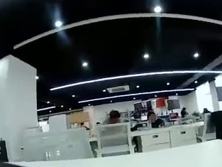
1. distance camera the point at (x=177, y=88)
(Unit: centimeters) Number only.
469
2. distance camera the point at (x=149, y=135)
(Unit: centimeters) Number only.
190
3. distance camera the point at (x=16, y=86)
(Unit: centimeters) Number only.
253
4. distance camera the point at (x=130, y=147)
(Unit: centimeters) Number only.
183
